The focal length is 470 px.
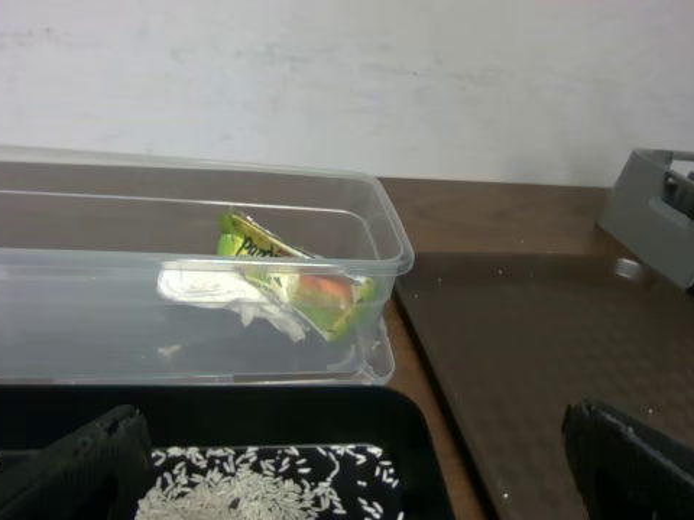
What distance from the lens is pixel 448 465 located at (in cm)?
27.4

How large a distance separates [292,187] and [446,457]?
0.707ft

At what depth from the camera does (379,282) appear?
0.916 ft

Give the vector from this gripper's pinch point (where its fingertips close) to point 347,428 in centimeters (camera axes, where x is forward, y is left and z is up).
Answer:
(17.6, 0.0, -6.4)

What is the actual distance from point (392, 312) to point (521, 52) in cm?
40.6

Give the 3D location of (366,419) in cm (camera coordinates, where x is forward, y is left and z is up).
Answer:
(27.0, -1.1, -9.2)

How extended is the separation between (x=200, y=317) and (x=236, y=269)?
43 millimetres

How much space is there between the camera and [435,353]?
35.1 cm

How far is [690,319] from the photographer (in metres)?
0.438

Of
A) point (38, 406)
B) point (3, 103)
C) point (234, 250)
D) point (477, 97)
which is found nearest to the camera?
point (38, 406)

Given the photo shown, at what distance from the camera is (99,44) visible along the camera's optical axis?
0.489 metres

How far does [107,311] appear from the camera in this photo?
0.849 ft

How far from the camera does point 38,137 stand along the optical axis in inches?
20.57

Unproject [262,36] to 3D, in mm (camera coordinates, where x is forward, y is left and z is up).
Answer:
(517, 93, 246)

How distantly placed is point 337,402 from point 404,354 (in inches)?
3.88

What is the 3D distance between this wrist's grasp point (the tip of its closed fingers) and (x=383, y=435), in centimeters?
19.1

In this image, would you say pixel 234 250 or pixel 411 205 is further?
pixel 411 205

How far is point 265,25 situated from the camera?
51.2cm

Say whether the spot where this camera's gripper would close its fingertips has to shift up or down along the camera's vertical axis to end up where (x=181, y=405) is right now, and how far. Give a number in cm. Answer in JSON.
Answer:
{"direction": "down", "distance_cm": 4.4}

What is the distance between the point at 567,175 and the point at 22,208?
67.8 centimetres

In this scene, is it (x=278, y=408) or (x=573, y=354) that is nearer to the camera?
(x=278, y=408)

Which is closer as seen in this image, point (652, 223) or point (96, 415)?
point (96, 415)

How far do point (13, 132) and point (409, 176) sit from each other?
0.472m

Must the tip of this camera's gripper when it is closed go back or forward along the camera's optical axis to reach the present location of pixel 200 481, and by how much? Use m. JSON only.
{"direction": "forward", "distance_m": 0.149}

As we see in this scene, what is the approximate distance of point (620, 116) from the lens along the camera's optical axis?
667 mm

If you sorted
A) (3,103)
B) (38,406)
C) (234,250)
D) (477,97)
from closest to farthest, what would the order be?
1. (38,406)
2. (234,250)
3. (3,103)
4. (477,97)

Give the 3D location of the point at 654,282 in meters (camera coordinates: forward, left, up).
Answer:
(0.482, -0.321, -0.023)
